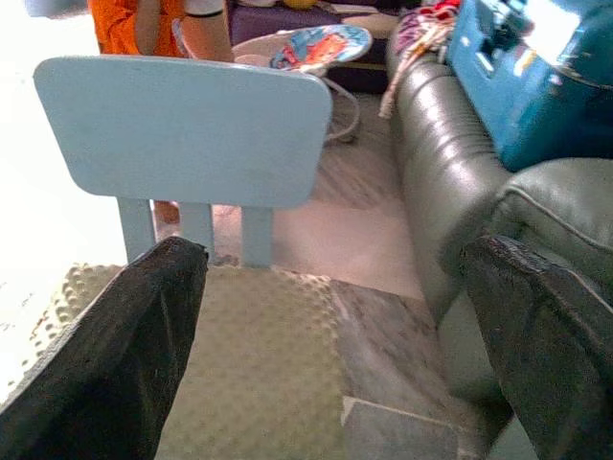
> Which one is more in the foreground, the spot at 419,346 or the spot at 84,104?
spot at 84,104
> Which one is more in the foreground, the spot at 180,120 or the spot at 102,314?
spot at 102,314
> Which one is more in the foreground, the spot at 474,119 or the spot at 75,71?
spot at 75,71
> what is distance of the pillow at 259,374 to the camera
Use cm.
51.6
